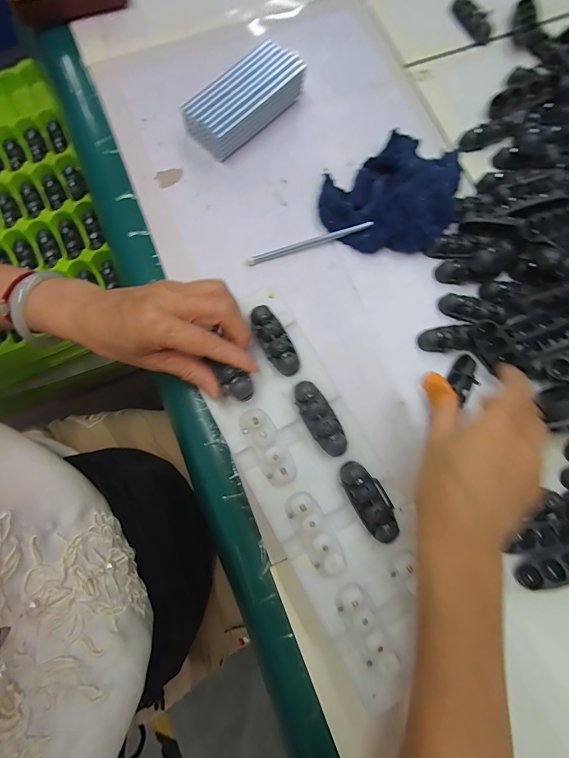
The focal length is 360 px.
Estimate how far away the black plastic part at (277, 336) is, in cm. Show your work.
Opposite edges: (254, 308), (295, 374)
Real size ≈ 6.5 cm
Size in pixels = √((295 - 254)² + (374 - 308)²) = 78 px
Distance from the camera = focal length · real size / size in pixels = 360 · 6.5 / 78 = 30.0 cm
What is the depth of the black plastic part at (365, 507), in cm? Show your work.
Opposite edges: (347, 461), (394, 541)
Real size ≈ 6.9 cm
Size in pixels = √((394 - 347)² + (541 - 461)²) = 93 px
Distance from the camera = focal length · real size / size in pixels = 360 · 6.9 / 93 = 26.7 cm
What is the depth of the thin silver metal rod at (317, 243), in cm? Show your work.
Opposite edges: (246, 263), (373, 224)
Real size ≈ 12.5 cm
Size in pixels = √((373 - 246)² + (263 - 224)²) = 133 px
Distance from the camera = focal length · real size / size in pixels = 360 · 12.5 / 133 = 33.8 cm
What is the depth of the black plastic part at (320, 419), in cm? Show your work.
Opposite edges: (298, 383), (341, 455)
Real size ≈ 6.6 cm
Size in pixels = √((341 - 298)² + (455 - 383)²) = 84 px
Distance from the camera = focal length · real size / size in pixels = 360 · 6.6 / 84 = 28.3 cm
